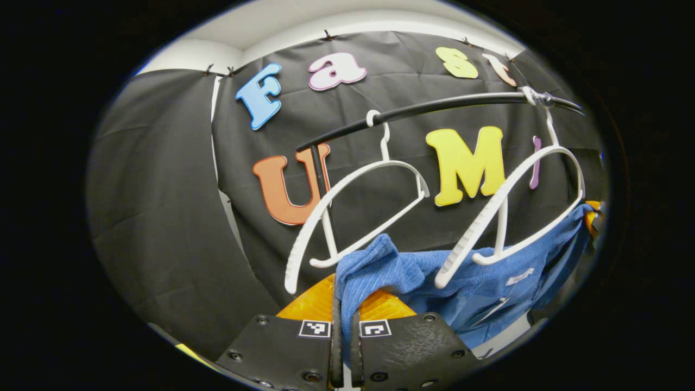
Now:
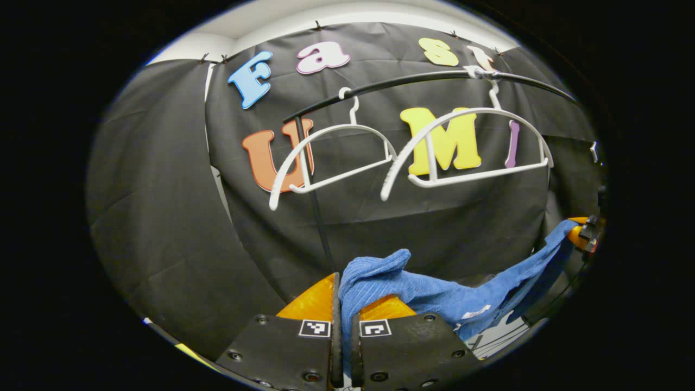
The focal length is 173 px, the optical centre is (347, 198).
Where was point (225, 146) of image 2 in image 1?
[234, 171]
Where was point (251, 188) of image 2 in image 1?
[264, 219]
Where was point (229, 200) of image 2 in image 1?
[241, 230]
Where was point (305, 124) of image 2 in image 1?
[321, 150]
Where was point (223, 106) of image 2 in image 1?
[232, 126]
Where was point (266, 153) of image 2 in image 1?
[279, 181]
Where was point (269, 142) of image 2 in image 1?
[281, 169]
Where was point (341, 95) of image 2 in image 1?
[369, 121]
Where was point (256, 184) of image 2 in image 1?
[269, 214]
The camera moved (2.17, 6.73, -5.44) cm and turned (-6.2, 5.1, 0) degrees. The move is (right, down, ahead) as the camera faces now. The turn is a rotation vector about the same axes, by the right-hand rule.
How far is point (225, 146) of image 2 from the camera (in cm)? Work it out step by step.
Same point in image 1: (234, 171)
Lens distortion: too large to triangulate
Depth ≈ 57.8 cm
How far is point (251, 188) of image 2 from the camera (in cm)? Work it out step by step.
Same point in image 1: (264, 219)
Lens distortion: too large to triangulate
Depth ≈ 63.8 cm
